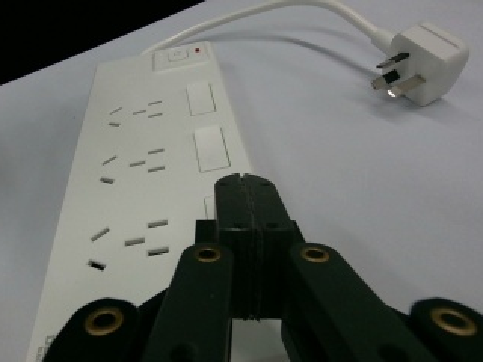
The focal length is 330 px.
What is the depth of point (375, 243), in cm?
13.3
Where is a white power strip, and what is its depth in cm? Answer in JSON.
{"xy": [159, 147], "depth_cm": 16.1}
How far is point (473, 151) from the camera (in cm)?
15.9
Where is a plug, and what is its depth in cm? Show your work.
Location: (421, 68)
Endpoints: (390, 49), (453, 84)
Size in the image = √((453 − 390)² + (84 − 49)²) = 72 px
True size ≈ 3.8 cm
Depth = focal length × true size ÷ size in the image = 330 × 3.8 ÷ 72 = 17.4 cm
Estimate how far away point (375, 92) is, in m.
0.204
